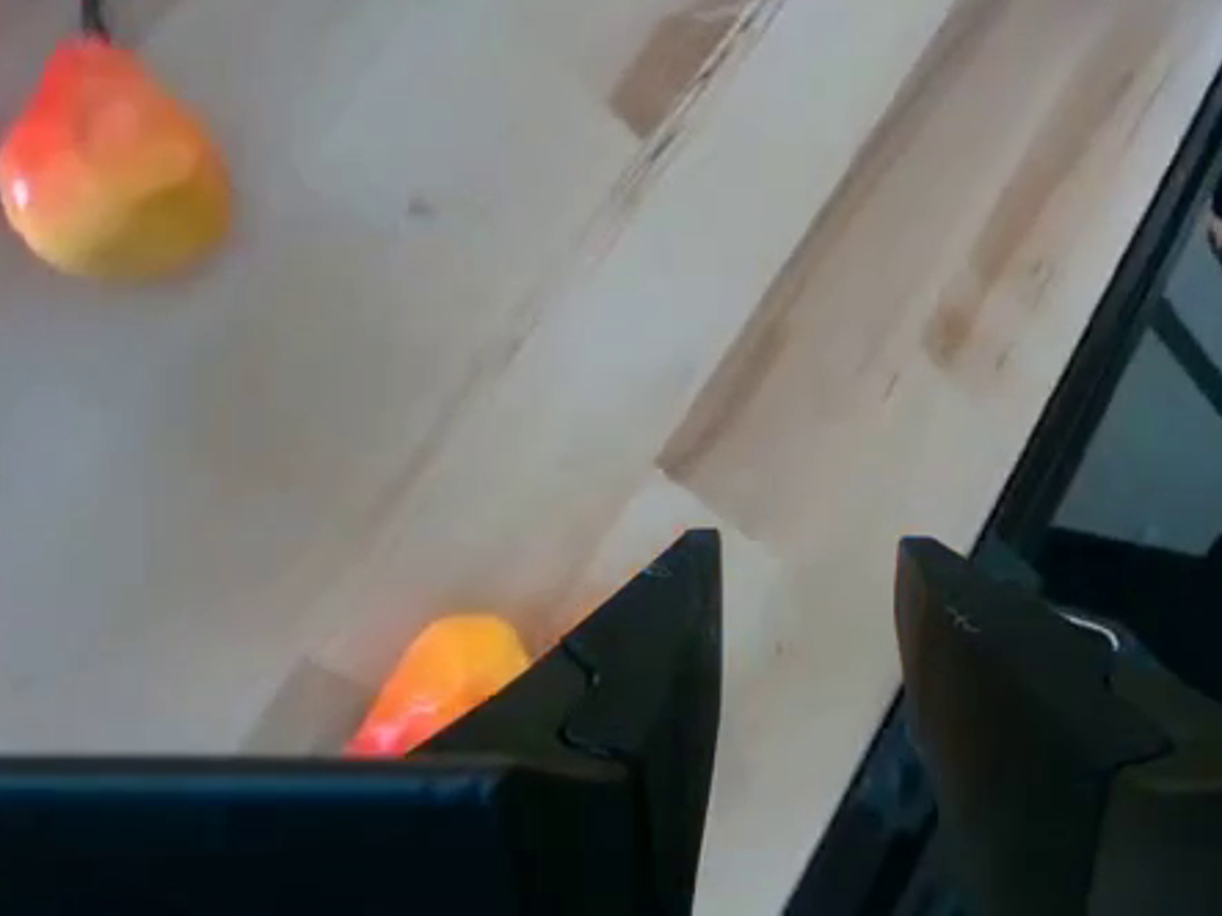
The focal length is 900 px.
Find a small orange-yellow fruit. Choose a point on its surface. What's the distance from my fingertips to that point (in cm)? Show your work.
Where the fingertips would meet: at (805, 582), depth ≈ 11.0 cm
Small orange-yellow fruit: at (434, 680), depth ≈ 15.8 cm
Ahead = object depth - fingertip depth = 15.8 - 11.0 = 4.8 cm
Right of the fingertips ≈ -6.1 cm
Down from the fingertips ≈ 2.6 cm
Total distance = sqrt(ahead^2 + right^2 + down^2) = sqrt(4.8^2 + (-6.1)^2 + 2.6^2) = 8.2 cm
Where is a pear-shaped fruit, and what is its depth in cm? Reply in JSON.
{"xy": [106, 172], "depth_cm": 12.9}
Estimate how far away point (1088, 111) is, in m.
0.27
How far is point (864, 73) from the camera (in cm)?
22.8
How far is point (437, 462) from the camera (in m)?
0.18
